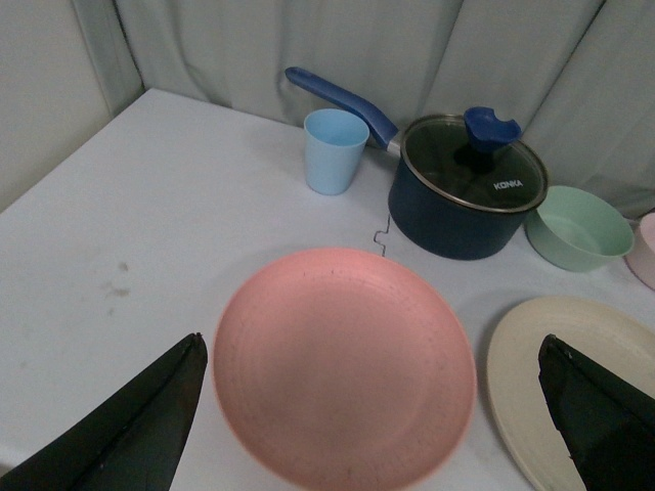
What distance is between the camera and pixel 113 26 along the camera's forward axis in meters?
0.511

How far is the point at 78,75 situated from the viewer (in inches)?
19.12

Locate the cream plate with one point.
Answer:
(532, 378)

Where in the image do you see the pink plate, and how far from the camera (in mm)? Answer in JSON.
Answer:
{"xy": [344, 364], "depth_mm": 368}

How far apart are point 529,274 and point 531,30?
0.264m

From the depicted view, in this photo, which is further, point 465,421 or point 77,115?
point 77,115

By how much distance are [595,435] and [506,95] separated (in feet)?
1.557

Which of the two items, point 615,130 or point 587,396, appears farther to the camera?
point 615,130

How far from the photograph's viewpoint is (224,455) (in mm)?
306

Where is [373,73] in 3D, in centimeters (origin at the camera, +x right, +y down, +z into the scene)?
(5.5, -21.6, 49.1)

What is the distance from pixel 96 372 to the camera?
1.104ft

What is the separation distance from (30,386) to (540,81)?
57.5cm

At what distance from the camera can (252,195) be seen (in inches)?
19.72

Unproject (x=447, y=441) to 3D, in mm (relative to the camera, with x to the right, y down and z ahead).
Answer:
(92, 145, 311)

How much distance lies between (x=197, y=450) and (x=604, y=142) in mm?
542

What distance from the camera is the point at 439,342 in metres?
0.384

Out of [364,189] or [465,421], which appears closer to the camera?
[465,421]

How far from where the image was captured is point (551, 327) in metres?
0.418

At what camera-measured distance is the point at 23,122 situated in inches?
17.19
